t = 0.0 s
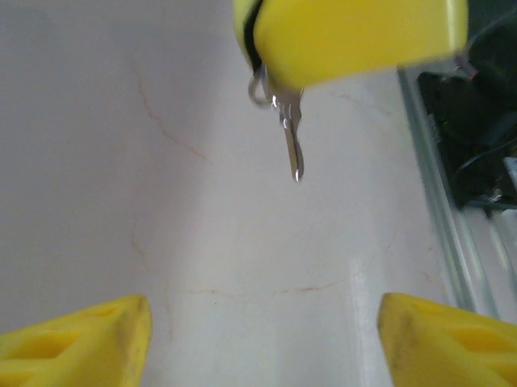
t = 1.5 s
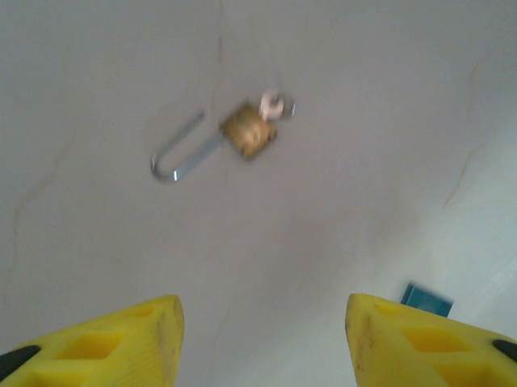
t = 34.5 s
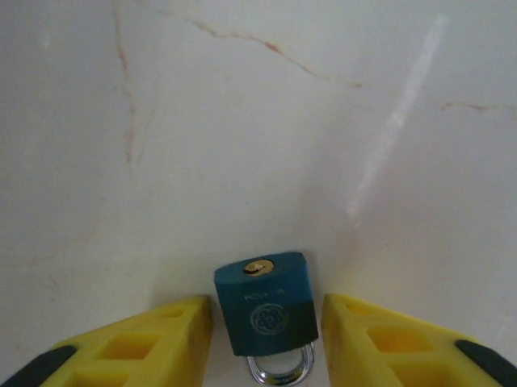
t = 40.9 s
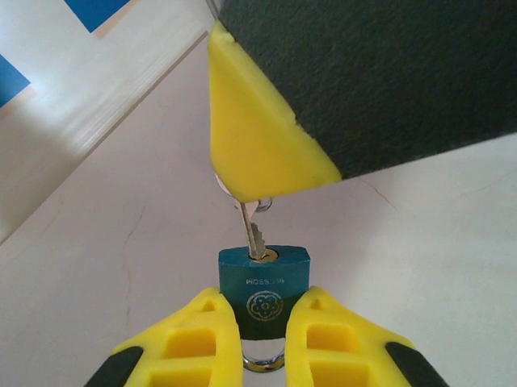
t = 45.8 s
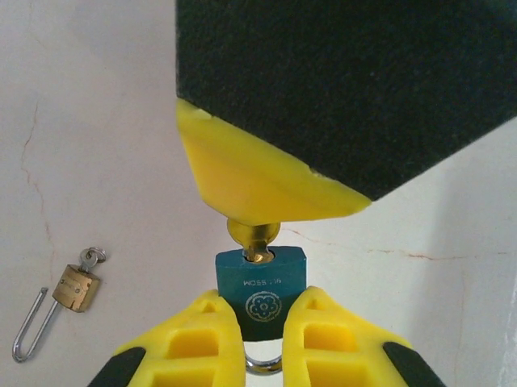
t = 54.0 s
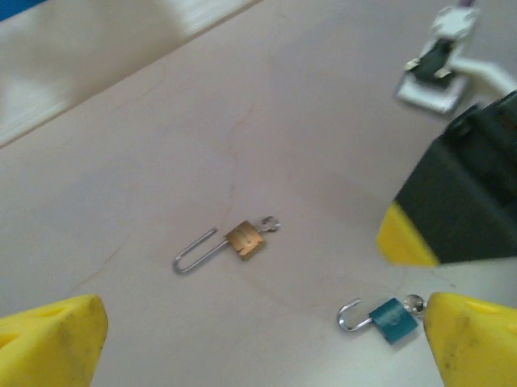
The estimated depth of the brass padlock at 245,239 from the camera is 28.2 centimetres.
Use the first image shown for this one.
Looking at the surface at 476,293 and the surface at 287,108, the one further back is the surface at 476,293.
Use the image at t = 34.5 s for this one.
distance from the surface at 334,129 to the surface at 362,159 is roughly 1.1 centimetres
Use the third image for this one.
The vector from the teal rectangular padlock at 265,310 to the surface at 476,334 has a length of 7.8 centimetres.
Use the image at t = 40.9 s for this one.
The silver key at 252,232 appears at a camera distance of 8.7 centimetres.
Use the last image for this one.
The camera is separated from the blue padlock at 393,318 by 22.7 centimetres.
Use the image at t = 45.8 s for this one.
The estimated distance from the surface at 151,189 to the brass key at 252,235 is 18.8 centimetres.
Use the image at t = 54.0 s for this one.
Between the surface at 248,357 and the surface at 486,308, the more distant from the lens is the surface at 248,357.
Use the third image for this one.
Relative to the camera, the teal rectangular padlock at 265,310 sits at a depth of 8.2 centimetres.
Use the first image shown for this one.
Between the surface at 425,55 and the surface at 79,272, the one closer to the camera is the surface at 425,55.
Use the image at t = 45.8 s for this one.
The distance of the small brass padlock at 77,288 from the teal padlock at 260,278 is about 20.3 centimetres.
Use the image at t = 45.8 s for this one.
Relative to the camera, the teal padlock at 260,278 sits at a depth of 8.4 centimetres.
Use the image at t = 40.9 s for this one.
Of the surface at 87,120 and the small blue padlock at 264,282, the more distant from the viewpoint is the surface at 87,120.
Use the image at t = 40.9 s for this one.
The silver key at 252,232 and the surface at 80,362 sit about 29.7 centimetres from each other.
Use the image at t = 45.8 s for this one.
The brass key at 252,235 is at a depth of 8.7 centimetres.
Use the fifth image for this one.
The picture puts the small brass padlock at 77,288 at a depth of 23.0 centimetres.
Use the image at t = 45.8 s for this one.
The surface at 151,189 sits 25.4 centimetres from the camera.
